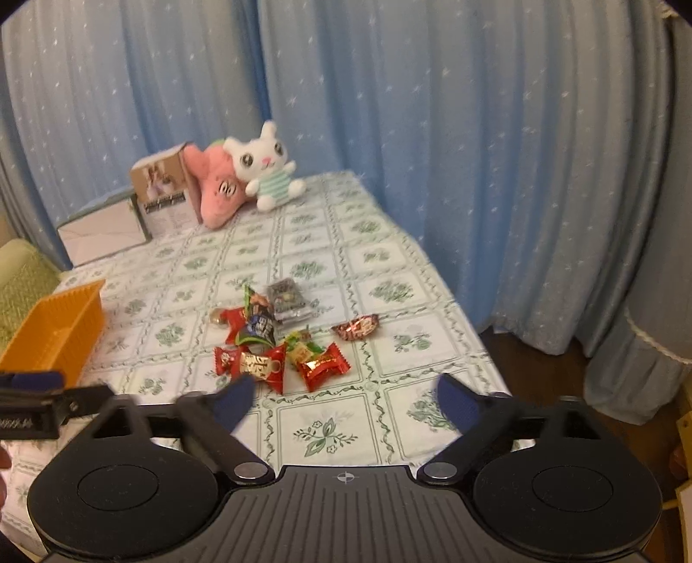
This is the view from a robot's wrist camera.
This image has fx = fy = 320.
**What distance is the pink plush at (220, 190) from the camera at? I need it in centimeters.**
64.7 cm

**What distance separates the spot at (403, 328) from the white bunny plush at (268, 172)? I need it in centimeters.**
46.1 cm

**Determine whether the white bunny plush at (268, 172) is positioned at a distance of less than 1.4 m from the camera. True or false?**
True

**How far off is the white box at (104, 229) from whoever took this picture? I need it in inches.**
24.3 in

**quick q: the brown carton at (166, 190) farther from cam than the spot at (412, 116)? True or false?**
False

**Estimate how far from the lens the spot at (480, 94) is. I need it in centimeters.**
67.8 cm

